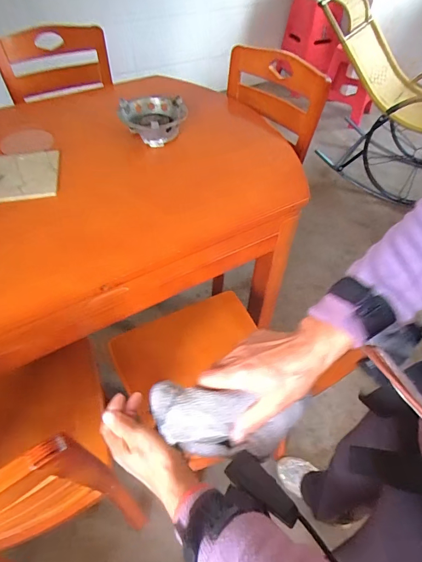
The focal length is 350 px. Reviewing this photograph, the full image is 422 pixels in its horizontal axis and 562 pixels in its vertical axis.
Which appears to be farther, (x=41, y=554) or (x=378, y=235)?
(x=378, y=235)

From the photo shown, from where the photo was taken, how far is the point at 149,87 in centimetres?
134.2

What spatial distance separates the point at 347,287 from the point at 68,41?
1.64 metres

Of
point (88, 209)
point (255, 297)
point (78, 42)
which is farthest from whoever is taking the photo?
point (78, 42)

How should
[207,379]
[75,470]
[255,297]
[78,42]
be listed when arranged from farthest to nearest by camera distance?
[78,42]
[255,297]
[75,470]
[207,379]

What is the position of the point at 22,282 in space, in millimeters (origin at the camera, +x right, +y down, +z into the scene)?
(-373, 4, 699)

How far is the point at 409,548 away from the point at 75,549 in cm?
105.2

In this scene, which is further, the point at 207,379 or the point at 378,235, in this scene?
the point at 378,235

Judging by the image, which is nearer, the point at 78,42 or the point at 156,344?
the point at 156,344

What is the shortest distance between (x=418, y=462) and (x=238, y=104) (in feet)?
4.10

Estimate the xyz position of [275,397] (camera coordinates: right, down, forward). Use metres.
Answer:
(0.064, 0.116, 0.350)

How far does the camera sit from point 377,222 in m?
2.05

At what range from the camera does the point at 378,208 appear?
208.8cm

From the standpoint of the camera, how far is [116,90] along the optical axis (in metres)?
1.36

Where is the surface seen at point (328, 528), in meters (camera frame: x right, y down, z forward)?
(0.338, 0.715, 1.022)

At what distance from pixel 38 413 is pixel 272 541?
84.2 cm

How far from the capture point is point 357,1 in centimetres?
209.7

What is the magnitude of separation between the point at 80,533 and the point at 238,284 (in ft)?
3.51

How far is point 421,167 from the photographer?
2187 mm

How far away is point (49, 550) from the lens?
1033 millimetres

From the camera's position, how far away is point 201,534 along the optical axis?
281mm

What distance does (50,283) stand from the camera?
70.0cm

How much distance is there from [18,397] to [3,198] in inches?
19.78
